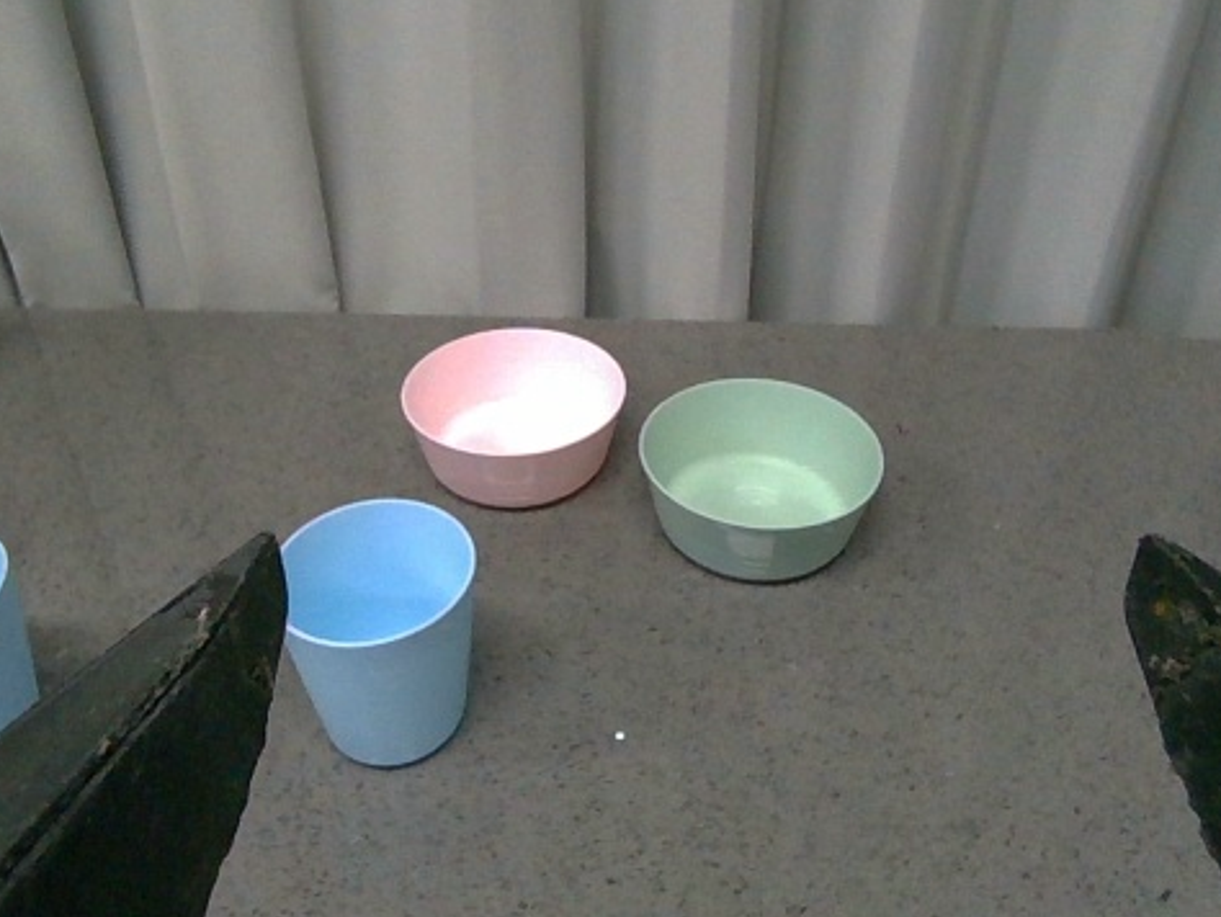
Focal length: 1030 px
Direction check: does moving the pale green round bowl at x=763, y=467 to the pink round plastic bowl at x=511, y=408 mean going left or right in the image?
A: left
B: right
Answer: A
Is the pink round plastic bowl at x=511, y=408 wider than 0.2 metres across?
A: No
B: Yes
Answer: A
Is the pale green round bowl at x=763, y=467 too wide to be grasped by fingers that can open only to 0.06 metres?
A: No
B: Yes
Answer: B
